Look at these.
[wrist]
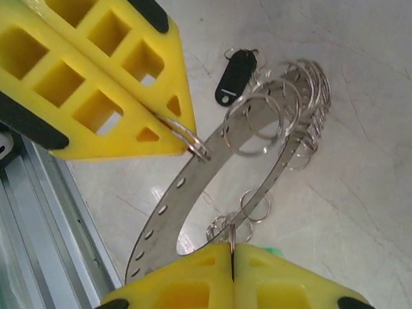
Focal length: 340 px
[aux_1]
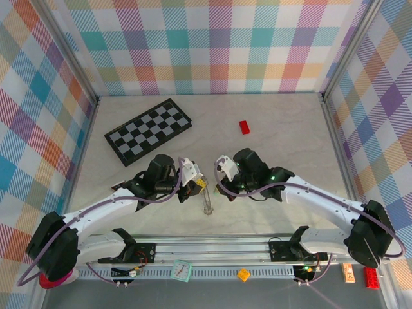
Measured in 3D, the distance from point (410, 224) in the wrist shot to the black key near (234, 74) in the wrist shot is 16.0cm.
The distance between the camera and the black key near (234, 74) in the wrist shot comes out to 26.4cm.
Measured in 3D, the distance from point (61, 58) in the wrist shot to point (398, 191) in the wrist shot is 20.4cm.
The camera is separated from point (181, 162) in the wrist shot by 27.0cm.
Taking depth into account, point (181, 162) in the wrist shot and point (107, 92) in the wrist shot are 17.9cm apart.
